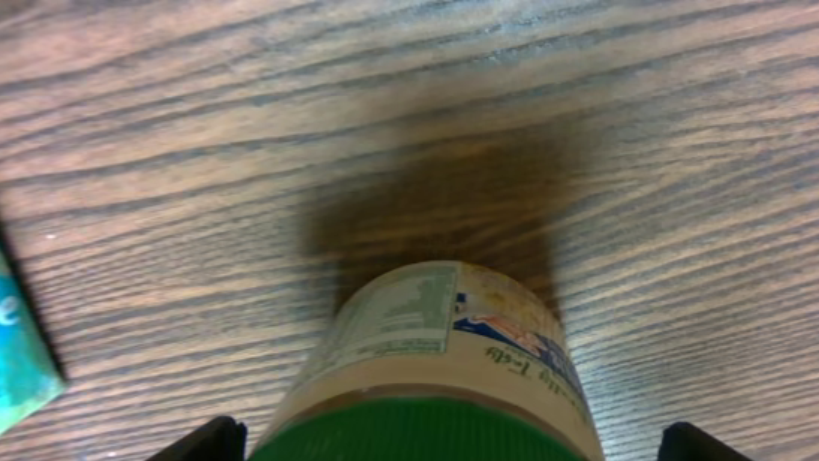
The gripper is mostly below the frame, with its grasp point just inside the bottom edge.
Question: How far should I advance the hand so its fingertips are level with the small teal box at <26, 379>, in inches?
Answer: ~1.3 inches

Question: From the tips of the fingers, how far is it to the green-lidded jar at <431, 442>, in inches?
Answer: ~1.2 inches

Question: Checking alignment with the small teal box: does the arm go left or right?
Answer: left

